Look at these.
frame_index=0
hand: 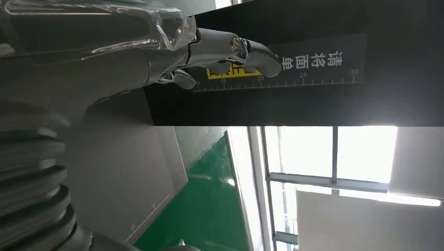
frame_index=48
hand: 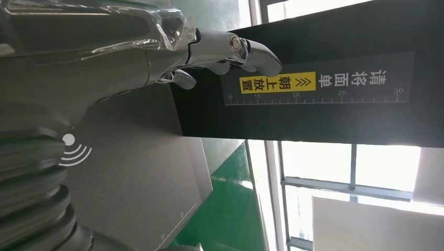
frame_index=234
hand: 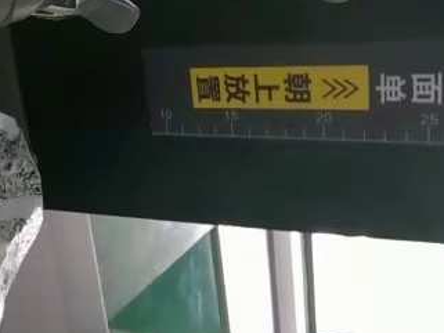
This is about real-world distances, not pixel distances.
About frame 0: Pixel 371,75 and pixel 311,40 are 2.3 in apart.
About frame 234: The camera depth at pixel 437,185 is 9.3 in.
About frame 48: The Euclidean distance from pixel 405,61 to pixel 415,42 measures 0.6 in.
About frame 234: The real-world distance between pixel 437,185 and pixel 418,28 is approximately 2.4 in.
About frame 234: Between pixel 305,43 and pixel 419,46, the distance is 1.7 in.
